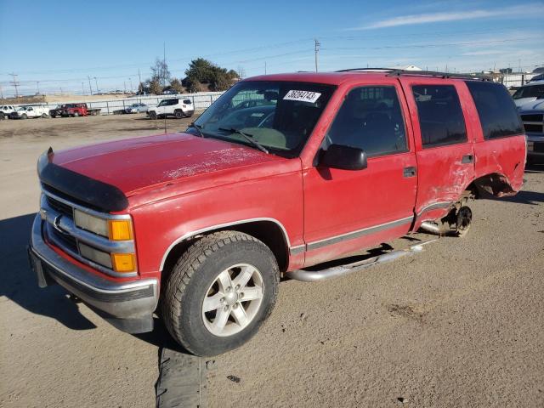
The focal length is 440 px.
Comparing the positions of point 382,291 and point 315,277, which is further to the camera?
point 382,291

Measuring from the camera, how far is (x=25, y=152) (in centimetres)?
1528

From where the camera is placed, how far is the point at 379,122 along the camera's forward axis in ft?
12.4

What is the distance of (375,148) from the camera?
12.1 ft

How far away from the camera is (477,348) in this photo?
10.3 ft

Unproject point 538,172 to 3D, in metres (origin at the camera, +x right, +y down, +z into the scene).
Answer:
(5.72, -0.68, 9.46)

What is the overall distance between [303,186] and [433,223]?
216 cm

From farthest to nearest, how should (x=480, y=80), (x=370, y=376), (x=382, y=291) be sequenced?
(x=480, y=80) > (x=382, y=291) > (x=370, y=376)

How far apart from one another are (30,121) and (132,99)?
740 inches

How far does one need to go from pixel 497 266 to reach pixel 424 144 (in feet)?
5.24

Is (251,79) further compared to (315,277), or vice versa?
(251,79)

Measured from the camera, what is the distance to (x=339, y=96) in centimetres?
349

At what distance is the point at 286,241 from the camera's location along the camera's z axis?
3256 mm

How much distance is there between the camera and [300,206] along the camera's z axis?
3.22m

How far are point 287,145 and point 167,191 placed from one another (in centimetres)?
110

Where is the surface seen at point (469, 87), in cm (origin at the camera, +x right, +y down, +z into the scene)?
(210, -124, 468)

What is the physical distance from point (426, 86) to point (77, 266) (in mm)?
3388

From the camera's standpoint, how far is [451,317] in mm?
3570

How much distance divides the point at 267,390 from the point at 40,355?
1.65 m

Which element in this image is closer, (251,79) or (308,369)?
(308,369)

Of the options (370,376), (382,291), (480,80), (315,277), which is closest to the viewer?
(370,376)

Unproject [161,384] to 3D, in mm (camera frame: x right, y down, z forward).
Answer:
(-701, 1141, 2783)

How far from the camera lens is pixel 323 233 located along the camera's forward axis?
11.3 feet
